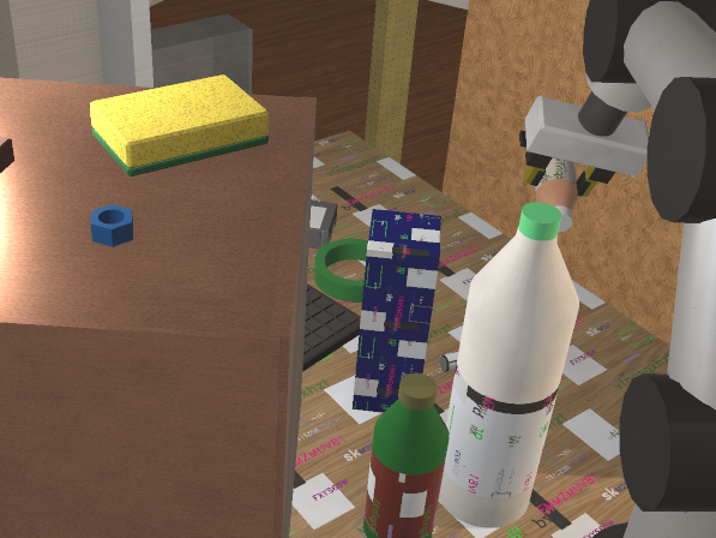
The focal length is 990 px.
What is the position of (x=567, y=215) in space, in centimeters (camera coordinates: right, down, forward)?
(23.3, -5.9, 110.6)

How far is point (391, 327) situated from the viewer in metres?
0.948

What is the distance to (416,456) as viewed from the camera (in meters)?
0.799

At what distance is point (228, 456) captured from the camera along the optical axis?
0.613 metres

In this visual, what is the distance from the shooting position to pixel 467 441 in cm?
85.5

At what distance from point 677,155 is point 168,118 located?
0.355 metres

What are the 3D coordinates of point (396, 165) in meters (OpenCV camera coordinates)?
(0.055, -0.150, 1.433)

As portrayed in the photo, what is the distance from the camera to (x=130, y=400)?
586 mm

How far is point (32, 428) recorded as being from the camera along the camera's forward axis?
1.973ft

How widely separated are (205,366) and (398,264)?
363 millimetres

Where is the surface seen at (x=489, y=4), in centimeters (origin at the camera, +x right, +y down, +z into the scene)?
(20.0, -40.2, 151.5)

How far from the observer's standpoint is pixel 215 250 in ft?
2.052

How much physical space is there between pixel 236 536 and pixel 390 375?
1.159ft

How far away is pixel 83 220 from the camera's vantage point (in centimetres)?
64.2

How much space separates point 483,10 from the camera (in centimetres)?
152.9
